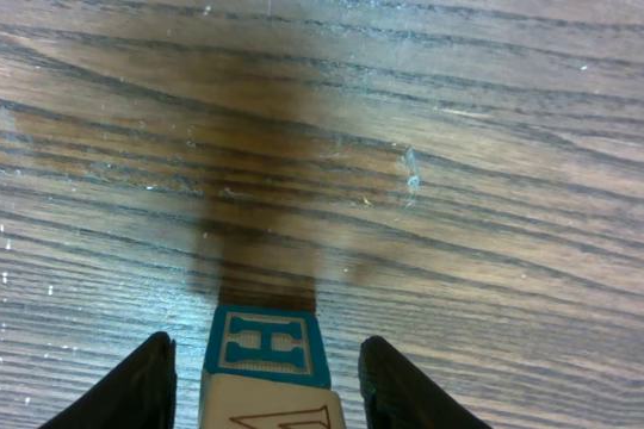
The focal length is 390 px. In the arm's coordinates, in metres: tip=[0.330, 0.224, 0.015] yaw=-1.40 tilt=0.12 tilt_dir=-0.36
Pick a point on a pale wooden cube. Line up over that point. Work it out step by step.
Pale wooden cube: at (248, 403)
Going straight down, the gripper lands at: (277, 354)
Offset right in the image ≈ -0.007 m
Offset up in the image ≈ 0.000 m
Image right, in the arm's axes = (cos(yaw), sin(yaw)) = (cos(-1.40), sin(-1.40)) = (0.170, -0.985)
Image up, in the arm's axes = (-sin(yaw), cos(yaw)) = (0.985, 0.170)
Move = offset right · image right + offset up · image up = -0.007 · (0.170, -0.985) + 0.000 · (0.985, 0.170) = (-0.001, 0.007) m
New position = tip + move = (0.330, 0.224) + (-0.001, 0.007) = (0.329, 0.231) m
Distance to move = √((-0.001)² + 0.007²) = 0.007 m
Lined up before the move (within 0.02 m)? 0.007 < 0.02, so yes
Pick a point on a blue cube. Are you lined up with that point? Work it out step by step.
Blue cube: at (264, 344)
Going straight down, the gripper lands at: (277, 354)
Offset right in the image ≈ -0.003 m
Offset up in the image ≈ 0.001 m
Image right, in the arm's axes = (cos(yaw), sin(yaw)) = (cos(-1.40), sin(-1.40)) = (0.170, -0.985)
Image up, in the arm's axes = (-sin(yaw), cos(yaw)) = (0.985, 0.170)
Move = offset right · image right + offset up · image up = -0.003 · (0.170, -0.985) + 0.001 · (0.985, 0.170) = (0.000, 0.003) m
New position = tip + move = (0.330, 0.224) + (0.000, 0.003) = (0.330, 0.227) m
Distance to move = √(0.000² + 0.003²) = 0.003 m
Lined up (within 0.02 m)? 0.003 < 0.02, so yes
